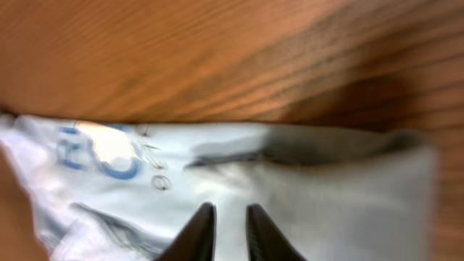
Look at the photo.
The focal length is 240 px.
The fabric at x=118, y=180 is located 6.2 in from the end effector's fingertips.
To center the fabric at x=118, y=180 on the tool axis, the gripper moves 4.0 in to the left and 2.3 in down.
